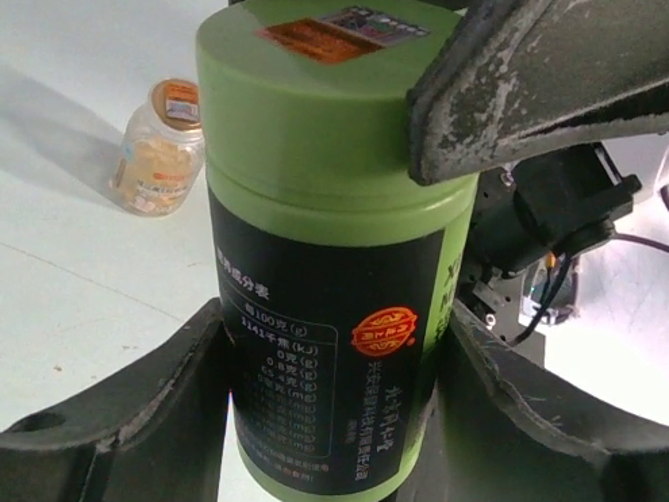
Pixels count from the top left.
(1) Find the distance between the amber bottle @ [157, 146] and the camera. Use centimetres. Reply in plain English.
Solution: Roughly 34.0cm.
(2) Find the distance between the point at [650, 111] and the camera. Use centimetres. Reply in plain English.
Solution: Roughly 9.2cm.
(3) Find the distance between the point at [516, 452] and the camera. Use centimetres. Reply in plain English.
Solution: Roughly 8.1cm.
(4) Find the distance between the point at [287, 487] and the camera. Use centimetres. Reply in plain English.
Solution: Roughly 13.3cm.
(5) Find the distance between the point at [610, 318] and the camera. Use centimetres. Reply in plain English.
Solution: Roughly 58.3cm.
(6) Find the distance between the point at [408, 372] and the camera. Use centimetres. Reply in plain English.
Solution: Roughly 11.6cm.
